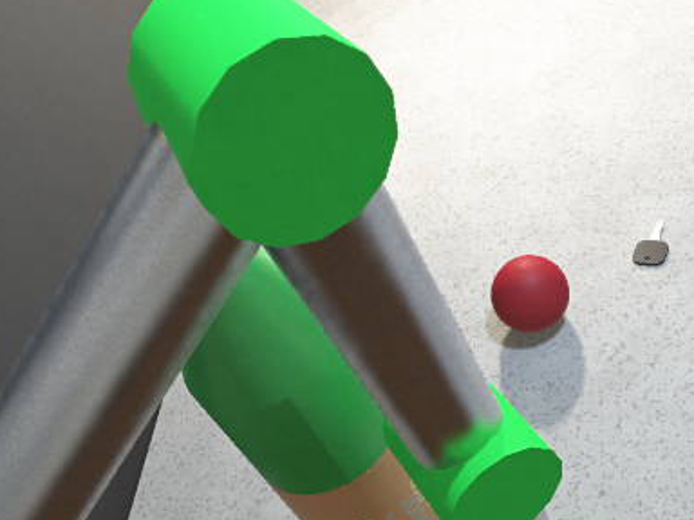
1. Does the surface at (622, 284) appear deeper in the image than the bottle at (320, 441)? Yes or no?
yes
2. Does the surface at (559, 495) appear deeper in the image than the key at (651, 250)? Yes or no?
no
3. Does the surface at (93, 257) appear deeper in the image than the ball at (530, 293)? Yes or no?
no
